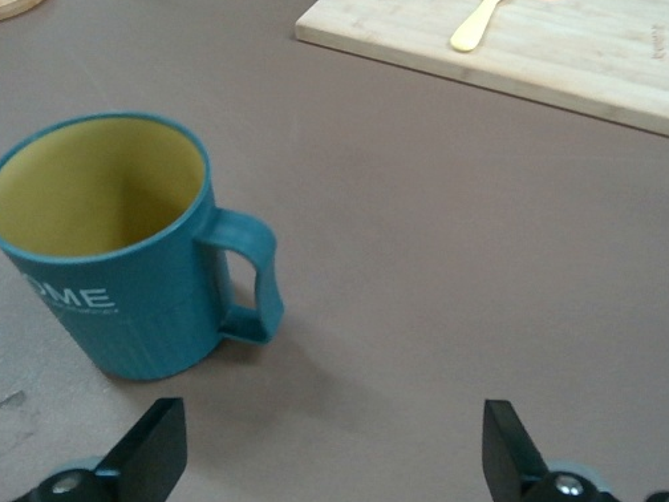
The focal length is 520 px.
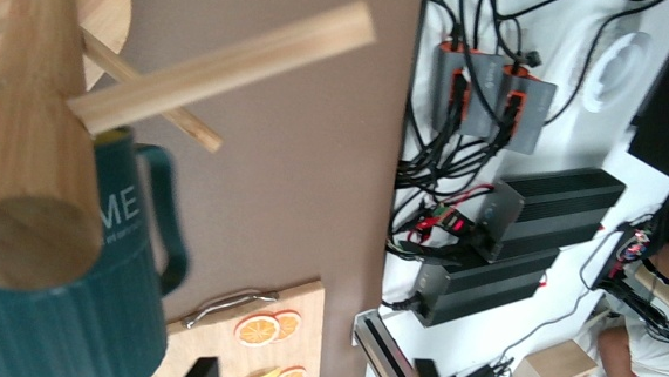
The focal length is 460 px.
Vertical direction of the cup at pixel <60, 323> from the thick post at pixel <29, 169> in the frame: down
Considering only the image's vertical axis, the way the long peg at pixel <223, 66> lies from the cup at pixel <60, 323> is up.
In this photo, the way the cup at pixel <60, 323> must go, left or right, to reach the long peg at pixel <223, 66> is right.
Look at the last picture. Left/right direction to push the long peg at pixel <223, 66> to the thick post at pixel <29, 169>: left.
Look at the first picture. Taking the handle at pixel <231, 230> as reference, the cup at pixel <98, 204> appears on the left side in the photo.
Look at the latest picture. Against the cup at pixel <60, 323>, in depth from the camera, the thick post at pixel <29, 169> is closer.
